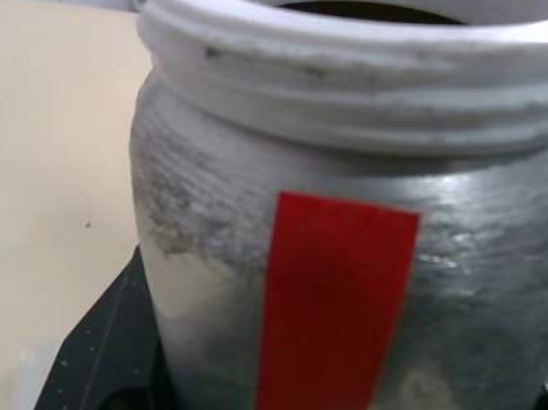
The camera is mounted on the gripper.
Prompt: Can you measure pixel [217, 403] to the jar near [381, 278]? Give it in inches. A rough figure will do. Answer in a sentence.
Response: The estimated distance from the jar near [381, 278] to pixel [217, 403] is 1 inch.

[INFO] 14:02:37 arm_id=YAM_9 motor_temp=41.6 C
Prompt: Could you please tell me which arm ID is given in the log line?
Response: The arm ID is YAM_9.

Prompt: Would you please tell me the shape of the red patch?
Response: Roughly rectangular

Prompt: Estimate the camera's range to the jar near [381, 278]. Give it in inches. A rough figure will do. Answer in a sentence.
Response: The estimated depth of the jar near [381, 278] from the camera is 2 inches.

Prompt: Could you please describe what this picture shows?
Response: A close-up of a scuffed grey and white jar-like container with an open top and a red patch on its side, with a pale cream surface and a black object behind it.

